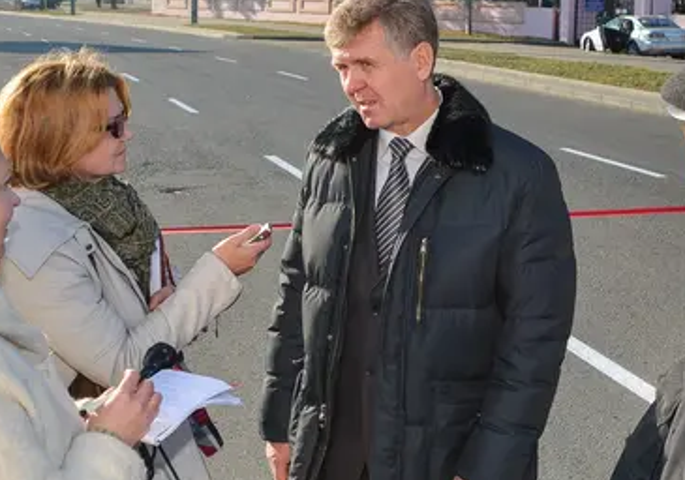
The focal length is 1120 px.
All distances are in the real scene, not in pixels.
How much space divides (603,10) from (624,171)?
33796mm

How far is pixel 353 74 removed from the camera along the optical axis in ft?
8.97

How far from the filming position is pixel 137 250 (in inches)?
109

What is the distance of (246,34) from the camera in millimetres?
43354

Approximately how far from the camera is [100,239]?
2659 mm

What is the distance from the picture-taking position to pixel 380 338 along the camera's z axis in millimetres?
2595

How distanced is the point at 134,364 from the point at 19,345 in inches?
29.9

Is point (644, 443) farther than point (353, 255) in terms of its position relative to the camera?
No

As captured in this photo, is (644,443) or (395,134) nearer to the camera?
(644,443)

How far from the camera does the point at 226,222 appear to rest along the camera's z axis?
31.7 feet

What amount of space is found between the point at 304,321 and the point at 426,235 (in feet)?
1.42

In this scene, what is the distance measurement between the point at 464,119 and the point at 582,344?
147 inches

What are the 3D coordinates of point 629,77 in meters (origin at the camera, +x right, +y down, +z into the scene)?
(5.71, -3.22, 22.54)

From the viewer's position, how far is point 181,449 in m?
2.71

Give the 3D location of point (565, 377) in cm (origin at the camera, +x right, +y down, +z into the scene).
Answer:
(112, 69, 560)

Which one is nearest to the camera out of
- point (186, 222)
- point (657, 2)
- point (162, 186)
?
point (186, 222)

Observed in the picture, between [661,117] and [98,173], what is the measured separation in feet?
51.8

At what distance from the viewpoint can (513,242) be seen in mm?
2589

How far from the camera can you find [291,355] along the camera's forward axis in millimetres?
2968

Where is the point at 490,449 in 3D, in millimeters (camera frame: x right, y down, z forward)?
(337, 476, 2532)

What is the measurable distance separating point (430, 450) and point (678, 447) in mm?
1131

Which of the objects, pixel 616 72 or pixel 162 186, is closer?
pixel 162 186

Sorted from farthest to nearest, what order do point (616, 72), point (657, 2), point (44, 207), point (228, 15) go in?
point (228, 15)
point (657, 2)
point (616, 72)
point (44, 207)
